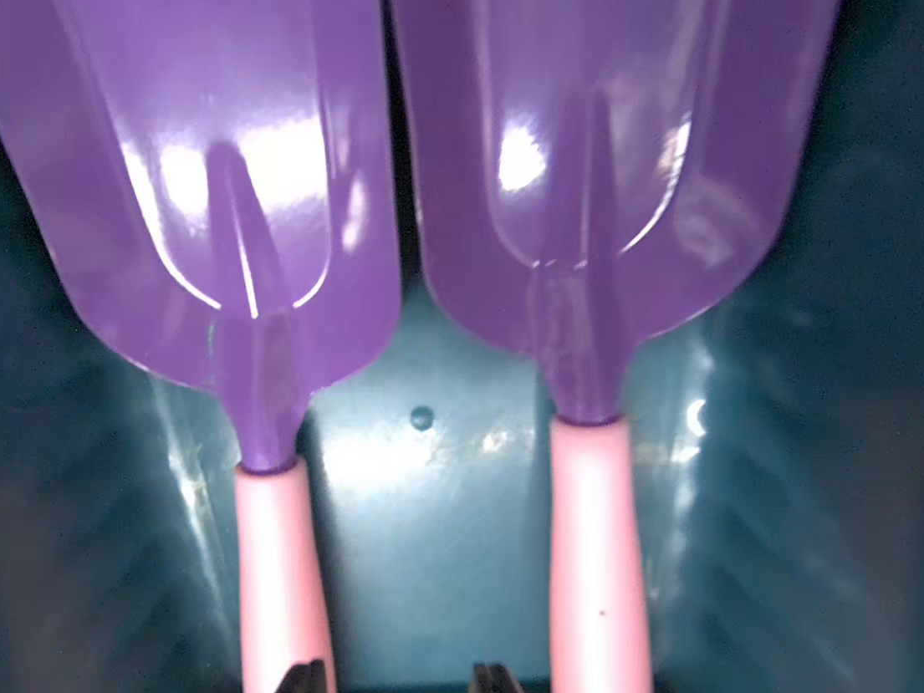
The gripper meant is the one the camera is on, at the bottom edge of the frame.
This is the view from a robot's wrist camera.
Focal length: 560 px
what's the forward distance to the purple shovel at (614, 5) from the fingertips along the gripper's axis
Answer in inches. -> About 1.5 inches.
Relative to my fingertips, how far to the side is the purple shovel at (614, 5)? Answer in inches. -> 1.2 inches to the right.
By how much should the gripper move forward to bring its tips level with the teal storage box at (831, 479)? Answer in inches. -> About 1.1 inches.
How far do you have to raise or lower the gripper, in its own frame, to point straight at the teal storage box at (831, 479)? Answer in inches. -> 0.8 inches up.
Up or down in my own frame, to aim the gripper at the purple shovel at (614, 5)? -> Up.
